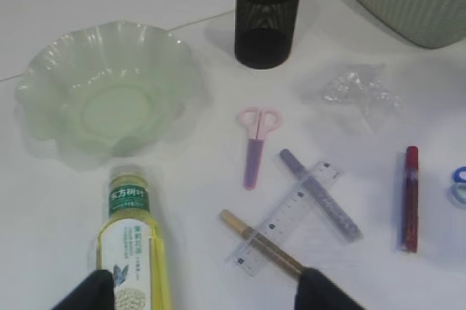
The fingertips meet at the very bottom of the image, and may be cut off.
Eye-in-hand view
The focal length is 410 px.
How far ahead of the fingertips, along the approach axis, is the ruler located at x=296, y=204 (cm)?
About 30.3 centimeters

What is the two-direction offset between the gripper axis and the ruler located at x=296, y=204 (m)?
Right 0.101 meters, down 0.100 meters

